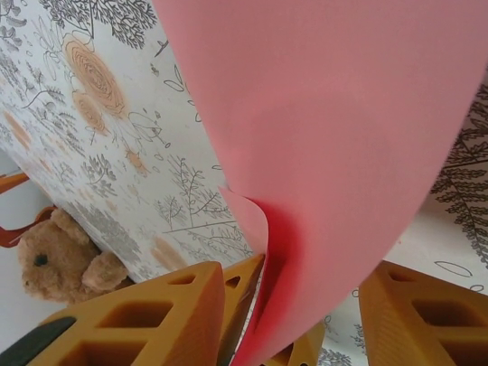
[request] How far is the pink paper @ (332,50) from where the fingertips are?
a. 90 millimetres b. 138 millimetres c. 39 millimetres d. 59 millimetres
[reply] d
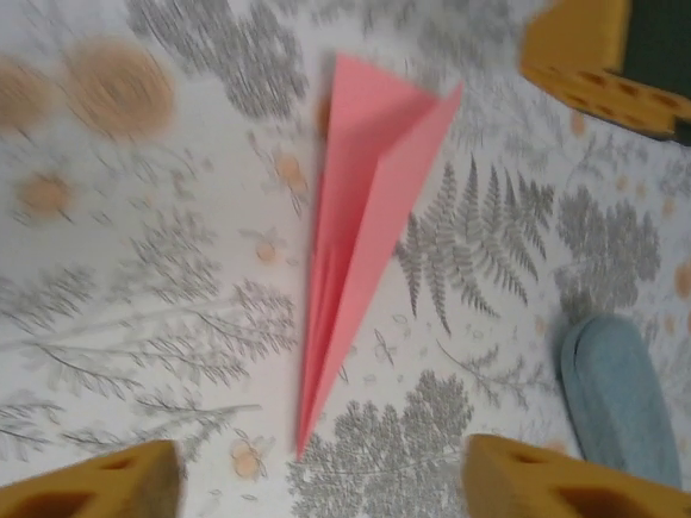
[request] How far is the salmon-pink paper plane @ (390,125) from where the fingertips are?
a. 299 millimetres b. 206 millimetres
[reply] b
